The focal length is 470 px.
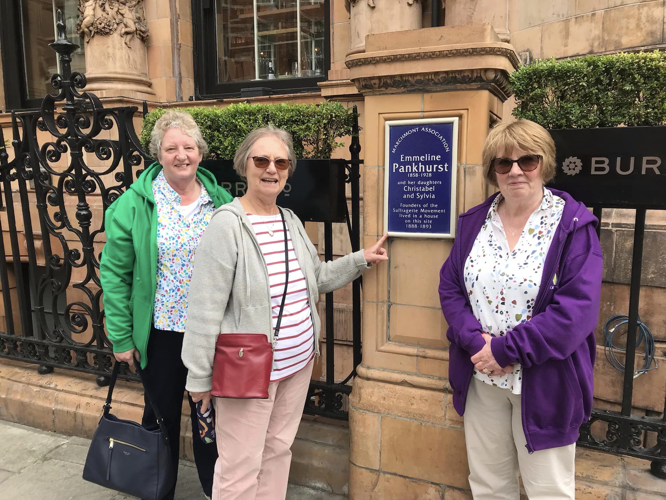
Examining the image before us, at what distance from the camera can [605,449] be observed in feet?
8.94

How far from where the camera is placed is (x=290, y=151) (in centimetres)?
243

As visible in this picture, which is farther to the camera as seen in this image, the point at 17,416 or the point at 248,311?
the point at 17,416

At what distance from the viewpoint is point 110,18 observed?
7.30m

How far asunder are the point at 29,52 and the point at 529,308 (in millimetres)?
10867

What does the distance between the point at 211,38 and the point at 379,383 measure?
23.6 ft

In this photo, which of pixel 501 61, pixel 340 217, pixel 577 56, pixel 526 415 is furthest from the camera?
pixel 577 56

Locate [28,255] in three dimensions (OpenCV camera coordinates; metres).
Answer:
(-2.66, 0.04, 4.15)

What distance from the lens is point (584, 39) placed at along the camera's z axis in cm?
526

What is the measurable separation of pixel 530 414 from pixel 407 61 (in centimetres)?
180

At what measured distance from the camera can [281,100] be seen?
7086 mm

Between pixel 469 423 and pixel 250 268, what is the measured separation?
4.18ft

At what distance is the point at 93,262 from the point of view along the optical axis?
3.89 m

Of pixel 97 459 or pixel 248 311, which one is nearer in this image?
pixel 248 311

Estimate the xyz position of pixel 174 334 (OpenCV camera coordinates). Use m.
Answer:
(-0.89, 0.47, 2.67)

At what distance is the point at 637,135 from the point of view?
2230 millimetres

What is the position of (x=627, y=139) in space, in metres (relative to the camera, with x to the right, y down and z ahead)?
(1.40, -0.52, 2.25)

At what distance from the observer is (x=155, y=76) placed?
7.84m

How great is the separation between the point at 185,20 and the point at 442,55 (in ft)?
22.3

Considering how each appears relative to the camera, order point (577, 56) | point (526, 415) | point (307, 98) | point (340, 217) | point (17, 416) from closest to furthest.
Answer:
point (526, 415), point (340, 217), point (17, 416), point (577, 56), point (307, 98)

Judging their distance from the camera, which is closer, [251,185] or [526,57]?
[251,185]

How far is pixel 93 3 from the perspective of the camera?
24.0 feet

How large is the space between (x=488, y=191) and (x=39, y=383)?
4127mm
